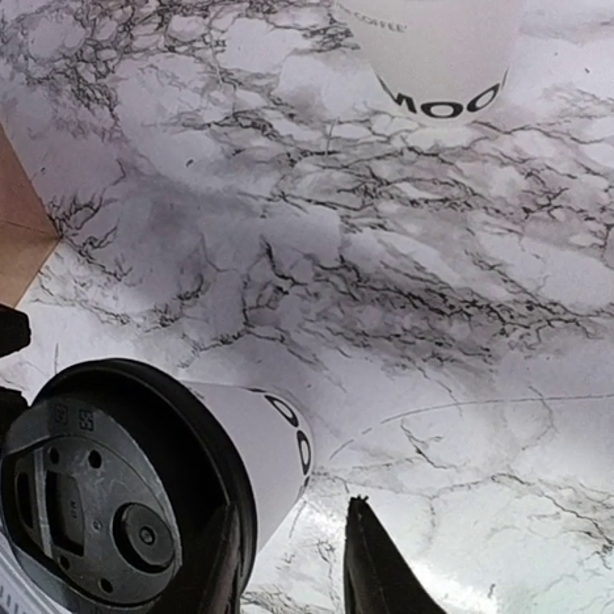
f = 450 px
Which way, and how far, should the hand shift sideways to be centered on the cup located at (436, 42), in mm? 50 millimetres right
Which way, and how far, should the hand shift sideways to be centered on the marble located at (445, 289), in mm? 71 millimetres right
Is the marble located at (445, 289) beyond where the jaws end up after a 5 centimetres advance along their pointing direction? yep
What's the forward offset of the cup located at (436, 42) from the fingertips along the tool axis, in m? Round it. around 0.09 metres
